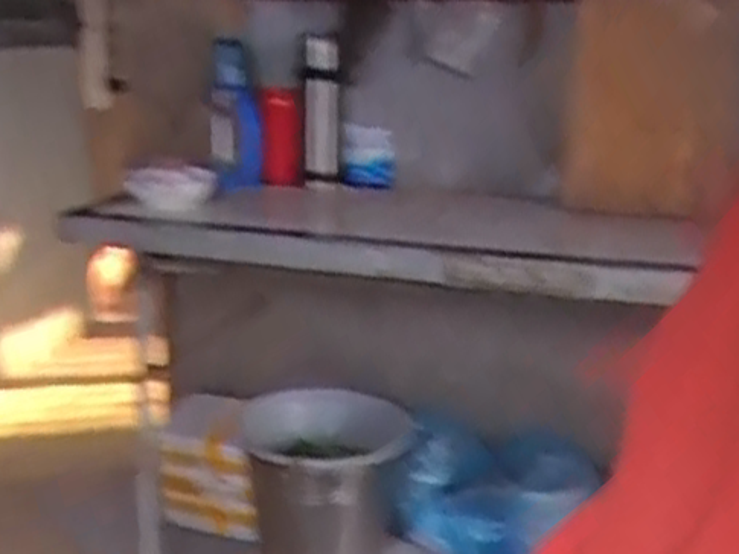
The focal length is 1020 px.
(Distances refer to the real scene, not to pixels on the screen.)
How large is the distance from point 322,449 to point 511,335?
458 mm

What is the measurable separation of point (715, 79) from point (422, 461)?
2.828 feet

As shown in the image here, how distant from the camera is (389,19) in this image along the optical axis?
6.127 feet

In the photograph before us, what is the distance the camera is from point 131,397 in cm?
277.0

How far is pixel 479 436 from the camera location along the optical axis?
6.564ft

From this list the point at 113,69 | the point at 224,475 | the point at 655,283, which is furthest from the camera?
the point at 113,69

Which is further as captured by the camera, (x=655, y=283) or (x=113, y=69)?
(x=113, y=69)

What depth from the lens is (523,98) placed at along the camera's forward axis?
6.162 feet

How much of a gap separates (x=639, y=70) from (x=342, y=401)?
0.821 metres

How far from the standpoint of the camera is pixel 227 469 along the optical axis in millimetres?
2229

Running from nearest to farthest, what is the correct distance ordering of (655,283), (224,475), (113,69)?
(655,283), (224,475), (113,69)

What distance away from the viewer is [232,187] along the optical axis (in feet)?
6.036

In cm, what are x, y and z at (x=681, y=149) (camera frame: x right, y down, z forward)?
(52.4, -21.4, 173.4)

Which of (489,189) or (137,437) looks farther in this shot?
(137,437)

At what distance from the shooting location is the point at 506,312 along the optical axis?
2056 mm

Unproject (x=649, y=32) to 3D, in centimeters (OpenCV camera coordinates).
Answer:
(46.1, -40.2, 169.6)

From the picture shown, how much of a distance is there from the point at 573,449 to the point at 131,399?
1.288 meters

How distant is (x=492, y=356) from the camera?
203.2 centimetres

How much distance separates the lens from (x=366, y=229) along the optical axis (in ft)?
5.741

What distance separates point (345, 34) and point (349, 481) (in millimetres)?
803

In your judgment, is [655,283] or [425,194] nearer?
[655,283]

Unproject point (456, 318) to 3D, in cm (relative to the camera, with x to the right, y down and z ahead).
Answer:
(17.0, 8.2, 200.4)

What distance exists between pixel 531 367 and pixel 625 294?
561mm
